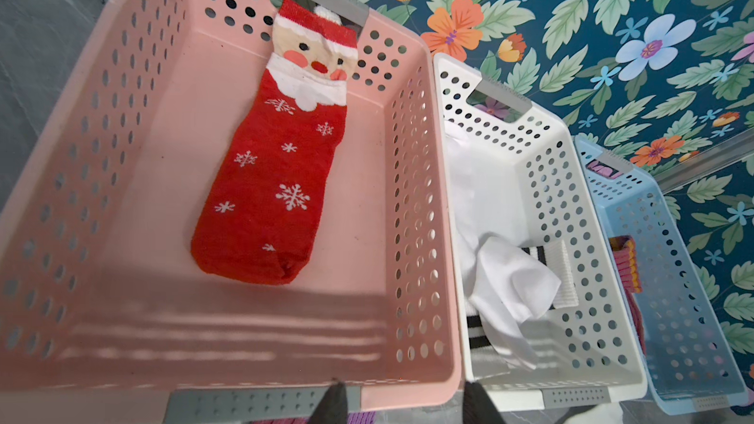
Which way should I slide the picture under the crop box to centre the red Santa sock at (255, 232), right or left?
Right.
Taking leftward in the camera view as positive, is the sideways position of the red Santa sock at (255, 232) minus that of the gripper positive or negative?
Positive.
